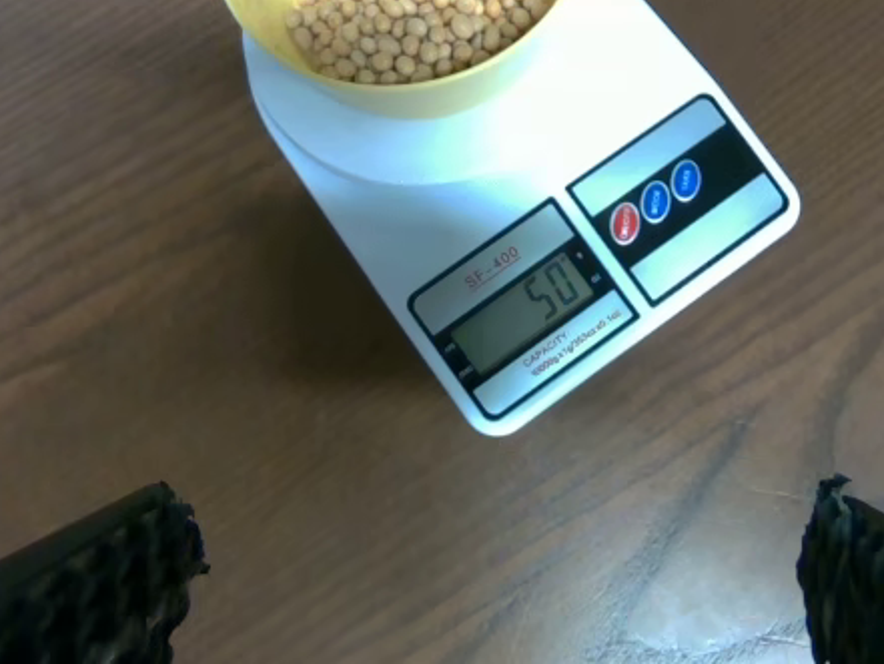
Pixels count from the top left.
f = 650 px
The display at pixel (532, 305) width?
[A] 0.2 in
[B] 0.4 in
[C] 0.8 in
[C]
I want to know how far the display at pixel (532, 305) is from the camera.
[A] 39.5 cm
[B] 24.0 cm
[B]
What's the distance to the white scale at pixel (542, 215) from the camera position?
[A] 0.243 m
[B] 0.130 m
[A]
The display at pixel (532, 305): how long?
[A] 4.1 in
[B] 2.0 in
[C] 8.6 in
[B]
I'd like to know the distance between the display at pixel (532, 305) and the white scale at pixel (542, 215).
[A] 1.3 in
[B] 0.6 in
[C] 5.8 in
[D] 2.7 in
[A]
